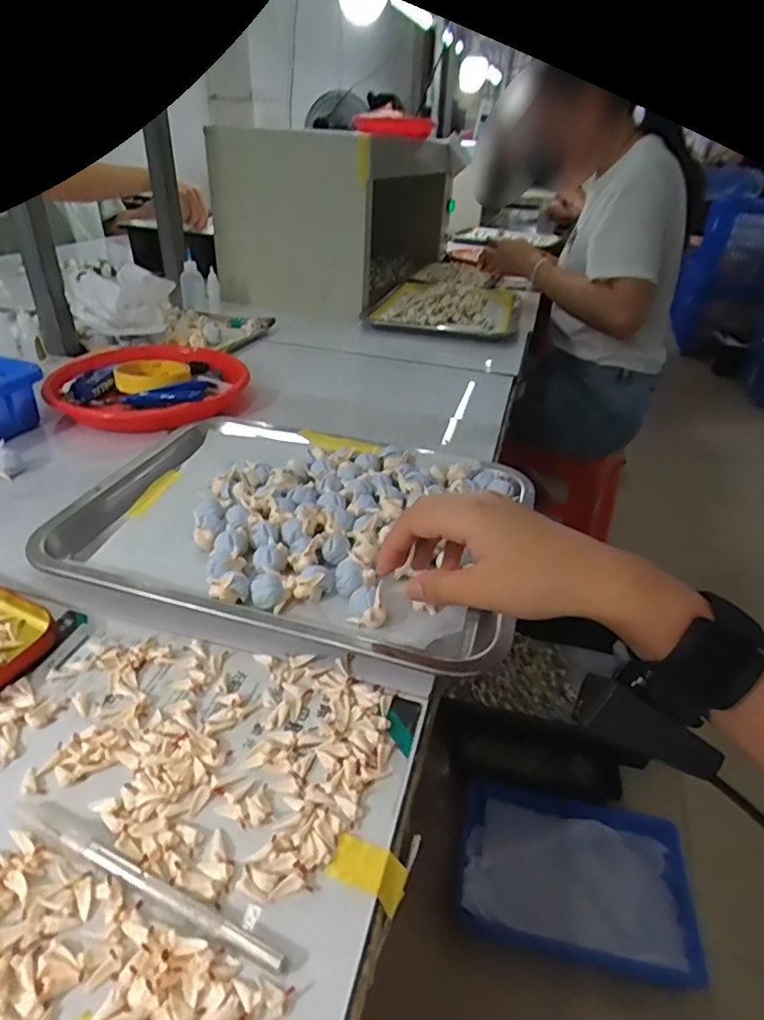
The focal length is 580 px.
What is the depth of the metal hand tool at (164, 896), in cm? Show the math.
Opposite edges: (19, 802), (283, 964)
True span across the view ≈ 13.7 cm
Span in pixels = sqrt((283 - 19)^2 + (964 - 802)^2) = 310 px
Distance = focal length * true span / span in pixels = 580 * 13.7 / 310 = 25.6 cm
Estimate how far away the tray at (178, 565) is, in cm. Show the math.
Opposite edges: (82, 494), (509, 644)
True span across the view ≈ 37.3 cm
Span in pixels = sqrt((509 - 82)^2 + (644 - 494)^2) = 453 px
Distance = focal length * true span / span in pixels = 580 * 37.3 / 453 = 47.8 cm
